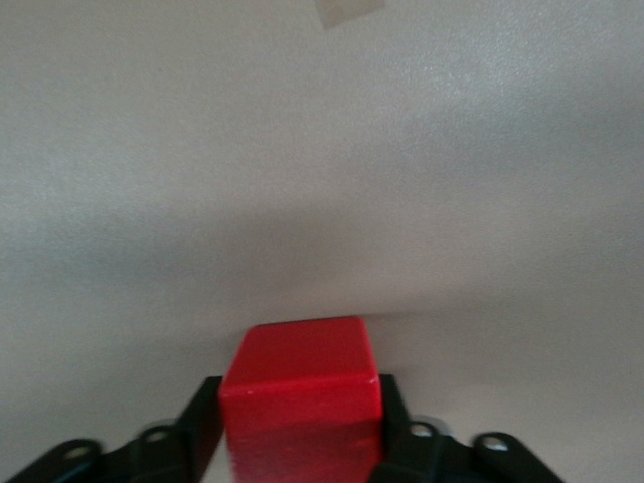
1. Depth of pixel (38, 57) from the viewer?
Depth: 13.7 centimetres.
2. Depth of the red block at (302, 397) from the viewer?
Depth: 11.9 centimetres.
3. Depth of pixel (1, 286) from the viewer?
Depth: 15.3 centimetres.
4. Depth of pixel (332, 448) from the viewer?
Depth: 12.2 centimetres.
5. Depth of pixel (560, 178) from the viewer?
Depth: 14.9 centimetres.
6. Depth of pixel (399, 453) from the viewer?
Depth: 10.0 centimetres.
